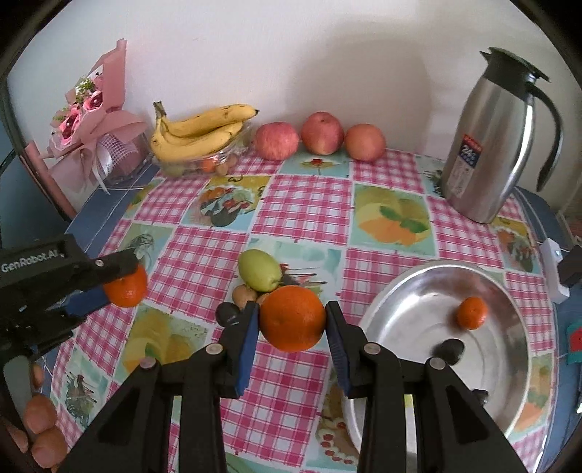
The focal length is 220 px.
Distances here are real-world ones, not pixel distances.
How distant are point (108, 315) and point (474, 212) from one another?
570 mm

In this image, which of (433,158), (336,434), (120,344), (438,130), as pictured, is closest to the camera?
(336,434)

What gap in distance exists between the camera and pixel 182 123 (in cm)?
33.4

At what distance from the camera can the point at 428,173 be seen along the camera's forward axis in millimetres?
332

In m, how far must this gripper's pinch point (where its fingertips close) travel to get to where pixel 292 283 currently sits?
0.114

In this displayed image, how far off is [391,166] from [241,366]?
1.268ft

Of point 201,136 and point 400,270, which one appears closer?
point 400,270

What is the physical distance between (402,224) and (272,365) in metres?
0.232

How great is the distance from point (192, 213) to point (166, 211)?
0.194ft

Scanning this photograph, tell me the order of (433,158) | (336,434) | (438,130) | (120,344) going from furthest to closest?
(433,158) > (438,130) > (120,344) > (336,434)

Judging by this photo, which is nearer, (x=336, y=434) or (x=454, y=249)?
(x=336, y=434)

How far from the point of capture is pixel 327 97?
333 mm

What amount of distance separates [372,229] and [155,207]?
1.161 ft

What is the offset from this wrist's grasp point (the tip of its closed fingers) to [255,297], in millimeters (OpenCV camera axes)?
(-36, 11, 91)

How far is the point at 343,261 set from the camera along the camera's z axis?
0.251 m

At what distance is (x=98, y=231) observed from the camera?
34.3 centimetres

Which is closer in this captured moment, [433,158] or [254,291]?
[254,291]

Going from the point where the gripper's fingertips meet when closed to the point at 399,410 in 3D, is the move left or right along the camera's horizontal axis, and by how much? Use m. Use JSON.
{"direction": "right", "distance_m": 0.029}

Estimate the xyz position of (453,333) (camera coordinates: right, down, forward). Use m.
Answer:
(0.178, 0.091, 0.184)

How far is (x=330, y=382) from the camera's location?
0.180 meters

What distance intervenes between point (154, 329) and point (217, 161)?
272 millimetres

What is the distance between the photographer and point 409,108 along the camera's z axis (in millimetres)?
304

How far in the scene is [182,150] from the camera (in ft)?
1.080

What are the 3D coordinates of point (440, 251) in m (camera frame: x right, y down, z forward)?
(0.192, 0.001, 0.238)

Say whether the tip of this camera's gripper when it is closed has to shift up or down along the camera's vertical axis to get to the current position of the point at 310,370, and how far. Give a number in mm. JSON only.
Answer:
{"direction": "down", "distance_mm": 77}

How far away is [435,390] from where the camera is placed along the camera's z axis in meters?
0.050

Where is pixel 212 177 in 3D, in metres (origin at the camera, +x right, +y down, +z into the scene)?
(-0.142, -0.134, 0.375)
